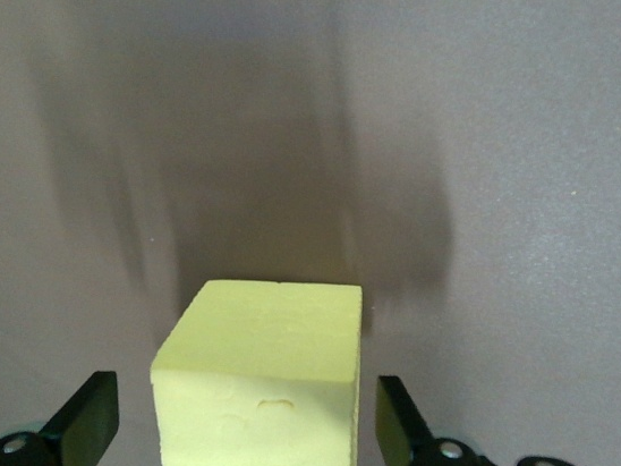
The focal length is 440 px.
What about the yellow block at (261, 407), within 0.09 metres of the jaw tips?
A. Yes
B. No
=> A
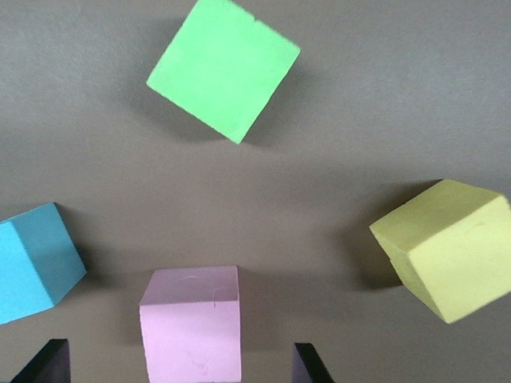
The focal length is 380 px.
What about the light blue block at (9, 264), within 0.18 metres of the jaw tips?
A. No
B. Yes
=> B
